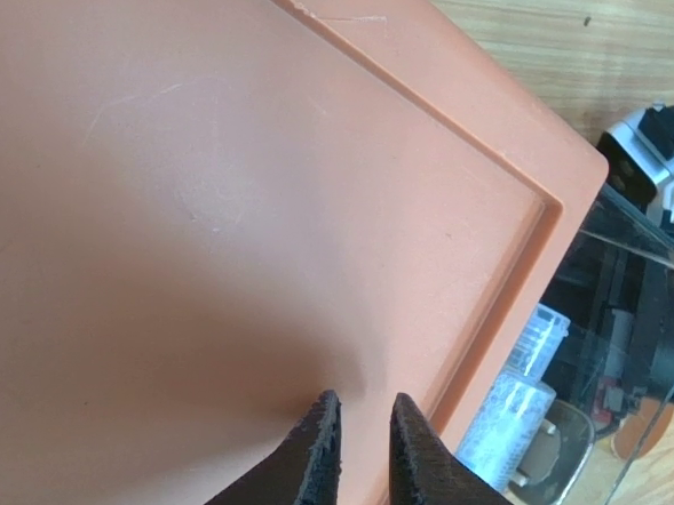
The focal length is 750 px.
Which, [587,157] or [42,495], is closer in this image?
[42,495]

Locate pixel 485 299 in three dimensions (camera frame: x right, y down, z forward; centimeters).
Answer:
(3.2, 1.0, 16.0)

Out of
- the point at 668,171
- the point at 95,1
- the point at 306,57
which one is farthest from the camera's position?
the point at 668,171

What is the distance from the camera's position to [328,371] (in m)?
0.141

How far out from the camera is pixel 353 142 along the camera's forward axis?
0.422 feet

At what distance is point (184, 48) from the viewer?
0.356 feet

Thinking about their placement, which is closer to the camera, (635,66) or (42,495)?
(42,495)

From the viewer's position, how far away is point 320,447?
109mm

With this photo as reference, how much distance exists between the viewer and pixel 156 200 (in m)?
0.112

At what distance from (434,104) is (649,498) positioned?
54.0 cm

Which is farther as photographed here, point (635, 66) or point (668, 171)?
point (635, 66)

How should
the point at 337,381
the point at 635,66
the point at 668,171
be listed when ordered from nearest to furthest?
the point at 337,381
the point at 668,171
the point at 635,66

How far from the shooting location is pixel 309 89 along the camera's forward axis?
0.398 ft

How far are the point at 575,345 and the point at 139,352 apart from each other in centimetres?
22.3

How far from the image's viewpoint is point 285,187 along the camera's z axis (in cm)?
12.5

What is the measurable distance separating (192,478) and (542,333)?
184 millimetres

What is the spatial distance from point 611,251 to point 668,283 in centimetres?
2.7

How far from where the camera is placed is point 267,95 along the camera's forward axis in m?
0.118

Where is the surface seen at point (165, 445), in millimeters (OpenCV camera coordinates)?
(-29, 33, 125)

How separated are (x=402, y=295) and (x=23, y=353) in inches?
2.74

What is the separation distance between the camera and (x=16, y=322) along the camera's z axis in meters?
0.106

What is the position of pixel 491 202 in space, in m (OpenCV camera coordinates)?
(0.031, -0.010, 0.151)

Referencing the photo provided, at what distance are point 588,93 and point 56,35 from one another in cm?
32.2
